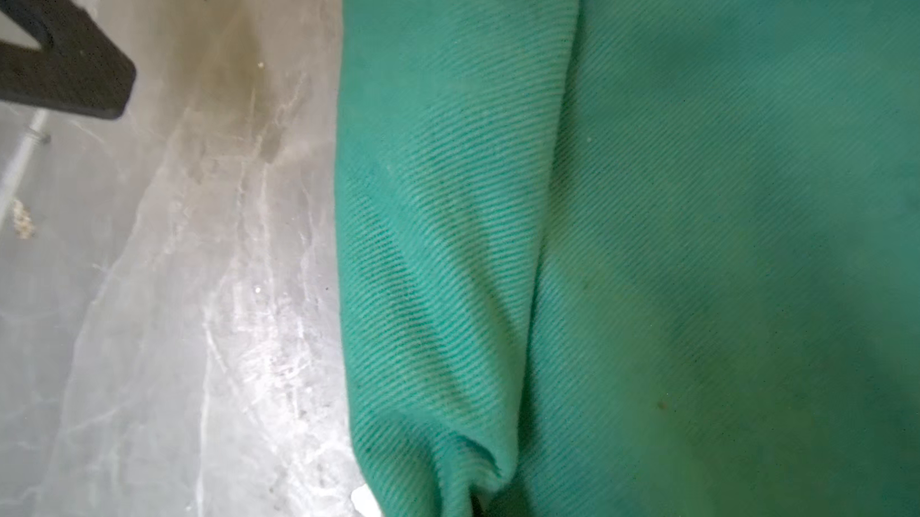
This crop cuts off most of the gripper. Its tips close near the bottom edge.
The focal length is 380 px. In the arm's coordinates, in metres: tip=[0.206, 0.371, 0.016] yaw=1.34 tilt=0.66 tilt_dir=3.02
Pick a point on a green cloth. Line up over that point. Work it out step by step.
Green cloth: pixel (646, 164)
Spot straight below the gripper: (424, 514)
Gap right in the picture ≈ 0.057 m
Gap up in the picture ≈ 0.081 m
Picture right, in the arm's axes = (cos(yaw), sin(yaw)) = (cos(1.34), sin(1.34)) = (0.229, 0.973)
Picture up, in the arm's axes = (-sin(yaw), cos(yaw)) = (-0.973, 0.229)
Move = gap right × picture right + gap up × picture up = 0.057 × (0.229, 0.973) + 0.081 × (-0.973, 0.229) = (-0.066, 0.074) m
New position = tip + move = (0.206, 0.371) + (-0.066, 0.074) = (0.140, 0.445) m
Distance to move = √((-0.066)² + 0.074²) = 0.099 m
Lined up before moving (within 0.02 m)? 0.099 ≥ 0.02, so no
